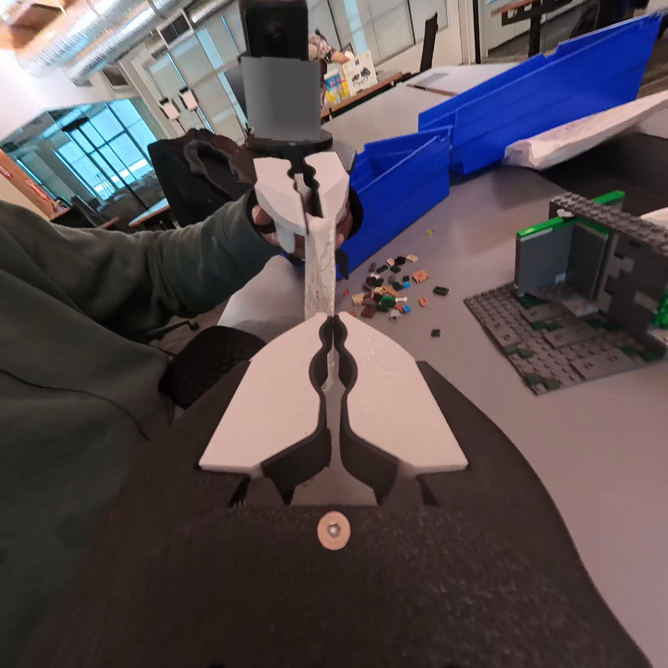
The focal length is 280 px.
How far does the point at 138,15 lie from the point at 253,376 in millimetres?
7184

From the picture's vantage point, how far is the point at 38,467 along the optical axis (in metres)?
0.216

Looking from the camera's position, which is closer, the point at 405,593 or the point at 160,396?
the point at 405,593

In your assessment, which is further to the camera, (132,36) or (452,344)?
(132,36)

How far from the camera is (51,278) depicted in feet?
1.079

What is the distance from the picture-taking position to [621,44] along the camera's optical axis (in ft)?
1.284

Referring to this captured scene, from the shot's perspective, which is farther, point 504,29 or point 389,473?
point 504,29

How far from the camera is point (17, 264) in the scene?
0.293 m

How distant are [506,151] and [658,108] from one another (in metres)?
0.175

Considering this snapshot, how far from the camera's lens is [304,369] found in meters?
0.092

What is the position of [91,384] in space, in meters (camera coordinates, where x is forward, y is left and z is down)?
(0.283, 0.245, 0.051)

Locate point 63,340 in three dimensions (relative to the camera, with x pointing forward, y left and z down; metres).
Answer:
(0.288, 0.278, 0.007)

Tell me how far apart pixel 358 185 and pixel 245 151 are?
434 mm

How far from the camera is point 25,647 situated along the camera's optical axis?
0.185 meters

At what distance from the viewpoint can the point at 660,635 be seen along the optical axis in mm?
122

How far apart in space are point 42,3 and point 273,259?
6.498 metres

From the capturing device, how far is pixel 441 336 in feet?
0.937

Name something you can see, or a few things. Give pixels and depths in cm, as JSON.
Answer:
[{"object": "counter", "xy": [470, 253], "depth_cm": 36.0}, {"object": "paper bag", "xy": [320, 278], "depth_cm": 14.9}]
